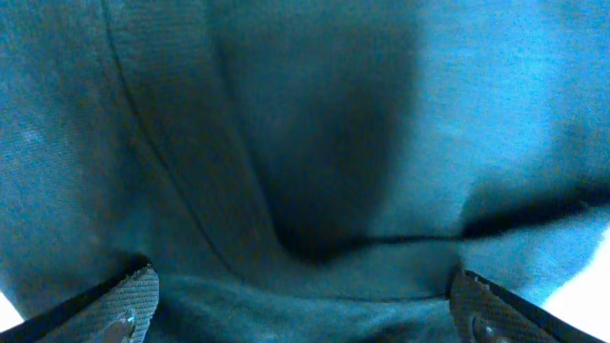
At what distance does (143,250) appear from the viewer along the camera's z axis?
9.7 centimetres

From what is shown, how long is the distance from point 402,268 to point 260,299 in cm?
5.0

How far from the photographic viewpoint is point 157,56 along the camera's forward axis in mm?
80

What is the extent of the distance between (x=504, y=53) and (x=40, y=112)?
12.7cm

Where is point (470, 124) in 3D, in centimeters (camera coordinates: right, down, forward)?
(5.0, -1.5, 9.4)

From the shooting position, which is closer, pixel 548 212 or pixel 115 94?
pixel 115 94

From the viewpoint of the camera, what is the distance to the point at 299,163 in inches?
3.63

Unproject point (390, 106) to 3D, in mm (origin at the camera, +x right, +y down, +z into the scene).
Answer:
(24, -19, 89)

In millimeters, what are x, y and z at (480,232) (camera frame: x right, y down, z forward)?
(60, 21, 106)

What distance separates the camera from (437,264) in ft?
0.35

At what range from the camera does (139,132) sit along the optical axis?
3.42 inches

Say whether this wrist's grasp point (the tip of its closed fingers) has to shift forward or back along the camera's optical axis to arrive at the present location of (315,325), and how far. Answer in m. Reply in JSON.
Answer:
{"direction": "forward", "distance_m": 0.018}

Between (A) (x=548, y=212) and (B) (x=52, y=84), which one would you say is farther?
(A) (x=548, y=212)

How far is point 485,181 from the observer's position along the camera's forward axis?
0.10 m

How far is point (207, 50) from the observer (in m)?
0.08

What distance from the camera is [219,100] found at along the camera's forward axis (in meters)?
0.09

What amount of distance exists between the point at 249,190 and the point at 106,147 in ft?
0.14

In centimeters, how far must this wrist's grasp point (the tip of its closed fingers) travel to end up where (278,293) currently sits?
1.5

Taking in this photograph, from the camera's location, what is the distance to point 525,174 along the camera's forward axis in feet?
0.33

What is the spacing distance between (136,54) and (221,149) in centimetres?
3.2

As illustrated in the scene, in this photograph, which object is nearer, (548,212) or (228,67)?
(228,67)

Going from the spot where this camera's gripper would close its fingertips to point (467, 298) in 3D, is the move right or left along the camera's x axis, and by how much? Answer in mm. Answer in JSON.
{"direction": "right", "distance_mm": 46}

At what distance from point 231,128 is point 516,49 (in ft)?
0.27

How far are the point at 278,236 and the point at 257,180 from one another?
20 mm

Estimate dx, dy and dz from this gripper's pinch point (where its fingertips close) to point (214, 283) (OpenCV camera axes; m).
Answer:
(-0.029, 0.003, 0.007)
